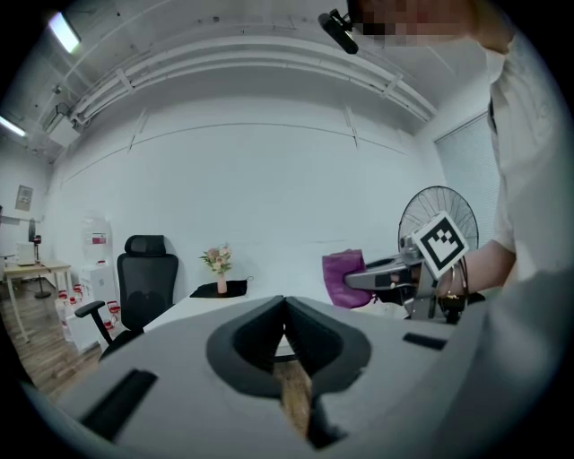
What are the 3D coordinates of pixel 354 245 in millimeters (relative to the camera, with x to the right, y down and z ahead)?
(581, 137, 1089)

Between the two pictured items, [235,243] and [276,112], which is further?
[276,112]

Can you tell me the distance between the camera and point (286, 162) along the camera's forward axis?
3.445ft

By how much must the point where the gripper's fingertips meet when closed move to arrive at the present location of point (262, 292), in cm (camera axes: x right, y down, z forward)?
(-16.6, 35.2, 69.8)

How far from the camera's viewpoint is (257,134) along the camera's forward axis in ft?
3.381

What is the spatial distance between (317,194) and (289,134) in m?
0.632

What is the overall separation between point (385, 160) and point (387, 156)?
0.097 meters

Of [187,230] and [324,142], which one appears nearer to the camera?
[187,230]

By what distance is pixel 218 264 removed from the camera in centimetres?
66.3

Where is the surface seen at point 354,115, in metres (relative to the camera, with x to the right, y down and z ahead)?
(0.820, -1.390, 1.250)

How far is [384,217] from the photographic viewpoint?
1.170 m

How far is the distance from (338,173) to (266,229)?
31.70 inches

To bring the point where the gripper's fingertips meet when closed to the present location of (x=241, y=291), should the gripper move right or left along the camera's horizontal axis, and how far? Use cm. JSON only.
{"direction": "left", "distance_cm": 29.1}

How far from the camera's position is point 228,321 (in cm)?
6.3

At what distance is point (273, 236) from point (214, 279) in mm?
547

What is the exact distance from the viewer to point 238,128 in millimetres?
1005

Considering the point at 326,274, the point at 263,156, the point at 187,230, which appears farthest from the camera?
the point at 263,156

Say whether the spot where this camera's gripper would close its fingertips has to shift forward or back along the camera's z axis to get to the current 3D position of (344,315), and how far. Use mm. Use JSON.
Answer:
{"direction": "back", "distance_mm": 38}

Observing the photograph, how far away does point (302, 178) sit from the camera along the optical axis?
3.478ft

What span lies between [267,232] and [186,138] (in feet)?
3.782

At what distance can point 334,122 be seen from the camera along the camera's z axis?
1.186 meters

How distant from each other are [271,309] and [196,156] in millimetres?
1310

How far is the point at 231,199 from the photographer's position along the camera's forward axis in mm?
957

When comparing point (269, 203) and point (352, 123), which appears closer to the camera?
point (269, 203)

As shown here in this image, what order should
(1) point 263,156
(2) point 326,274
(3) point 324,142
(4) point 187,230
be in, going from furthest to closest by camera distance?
(3) point 324,142
(1) point 263,156
(4) point 187,230
(2) point 326,274

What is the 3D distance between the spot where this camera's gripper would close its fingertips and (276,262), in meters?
0.890

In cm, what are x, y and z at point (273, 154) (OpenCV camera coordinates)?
(-11.7, -62.2, 103.7)
